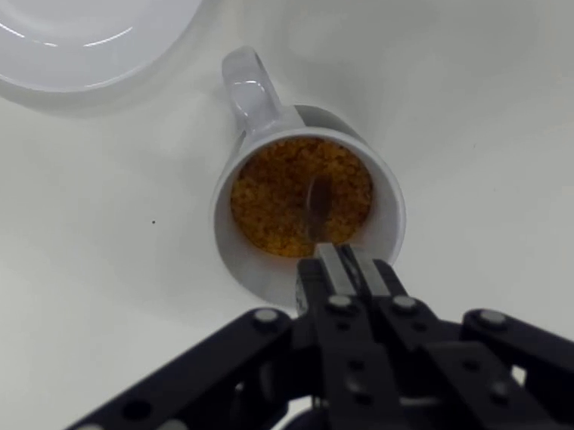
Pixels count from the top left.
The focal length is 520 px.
<question>Next, the distance between point <405, 167> and the white plate at <58, 19>.
(A) 6 cm
(B) 23 cm
(C) 12 cm</question>
<answer>B</answer>
<question>Quick one: depth of the white plate at <58, 19>?
(A) 14 cm
(B) 29 cm</question>
<answer>B</answer>
<question>For this image, determine the depth of point <494, 116>.
(A) 47 cm
(B) 22 cm
(C) 32 cm</question>
<answer>C</answer>
<question>Tell me the distance from the viewpoint to point <136, 110>.
(A) 8 cm
(B) 16 cm
(C) 64 cm
(D) 32 cm</question>
<answer>D</answer>
<question>Is the distance from the camera to point <178, 325> greater than the distance to point <367, 40>?
(A) Yes
(B) No</question>
<answer>A</answer>
<question>Compute the norm of the vector from point <420, 141> to point <367, 40>.
(A) 14 cm
(B) 7 cm</question>
<answer>B</answer>
<question>Camera-to-point <394, 416> range?
(A) 6 cm
(B) 8 cm
(C) 13 cm</question>
<answer>B</answer>
